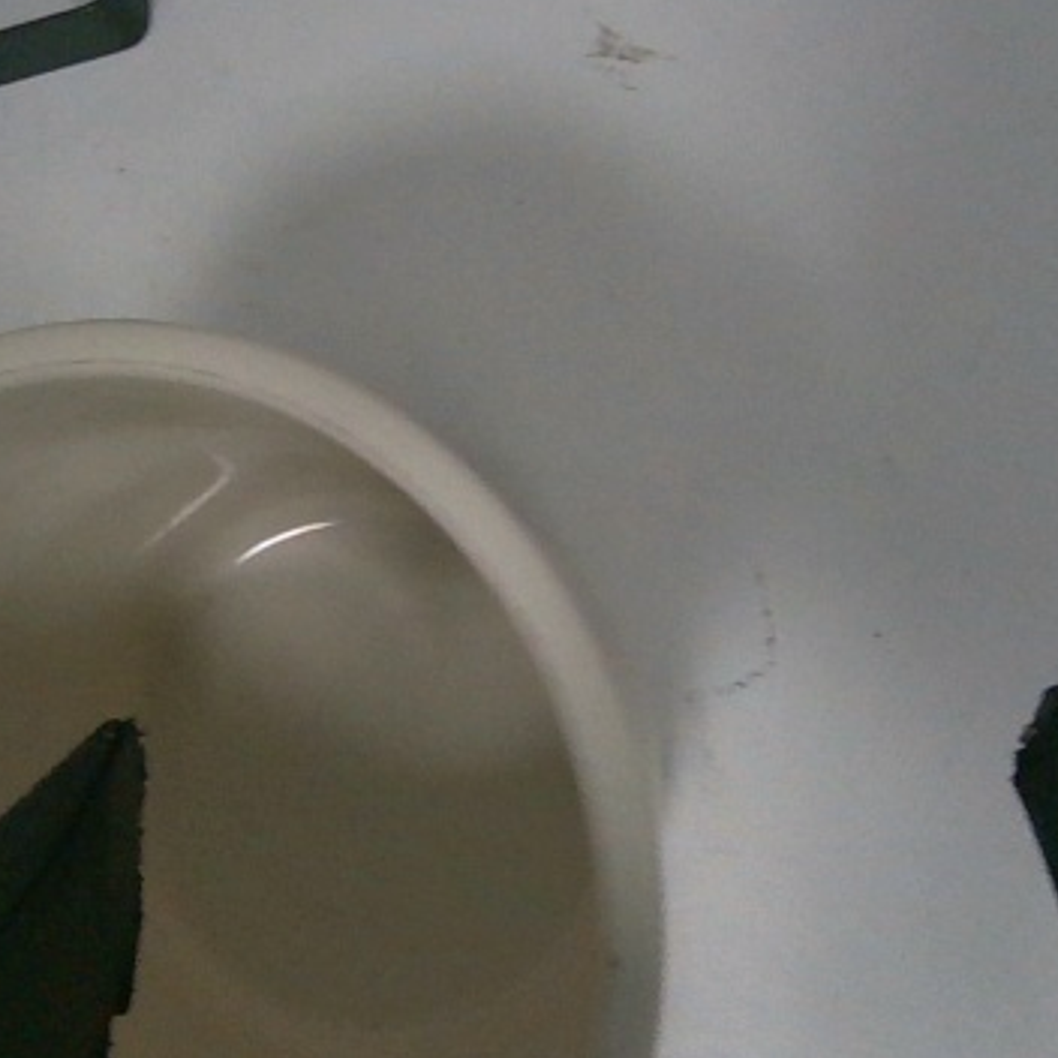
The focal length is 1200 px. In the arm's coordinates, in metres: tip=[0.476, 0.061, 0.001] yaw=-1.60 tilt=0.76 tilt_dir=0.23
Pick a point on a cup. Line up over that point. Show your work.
Cup: pixel (362, 909)
Where the gripper would land: (528, 728)
Error right in the picture ≈ -0.035 m
Error up in the picture ≈ -0.027 m
Picture right, in the arm's axes = (cos(yaw), sin(yaw)) = (cos(-1.60), sin(-1.60)) = (-0.029, -1.000)
Picture up, in the arm's axes = (-sin(yaw), cos(yaw)) = (1.000, -0.029)
Move = error right * picture right + error up * picture up = -0.035 * (-0.029, -1.000) + (-0.027) * (1.000, -0.029) = (-0.026, 0.036) m
Goal = tip + move = (0.476, 0.061) + (-0.026, 0.036) = (0.450, 0.097) m
Distance to move = sqrt((-0.026)^2 + 0.036^2) = 0.044 m
Lined up before moving (within 0.02 m)? 0.044 >= 0.02, so no
